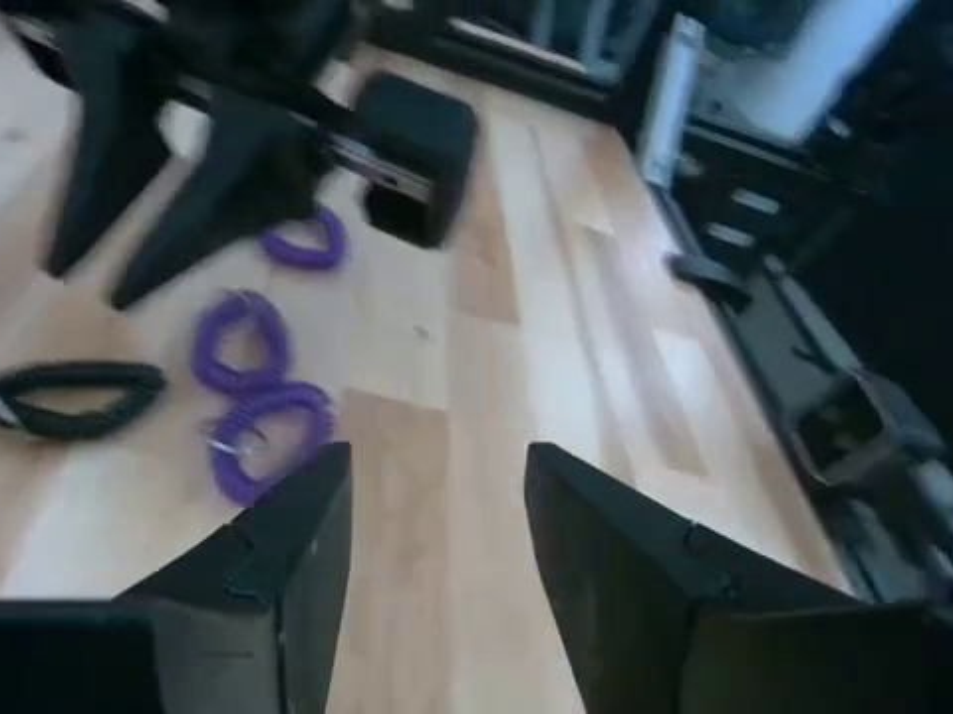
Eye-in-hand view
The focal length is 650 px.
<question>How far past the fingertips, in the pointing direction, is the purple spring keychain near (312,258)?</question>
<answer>22.0 cm</answer>
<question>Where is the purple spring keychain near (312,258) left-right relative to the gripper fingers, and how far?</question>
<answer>4.7 cm to the left</answer>
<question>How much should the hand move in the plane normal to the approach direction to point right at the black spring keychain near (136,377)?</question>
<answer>10.2 cm to the left; 2.9 cm down</answer>
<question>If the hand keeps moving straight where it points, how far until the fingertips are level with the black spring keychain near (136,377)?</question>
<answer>12.1 cm</answer>
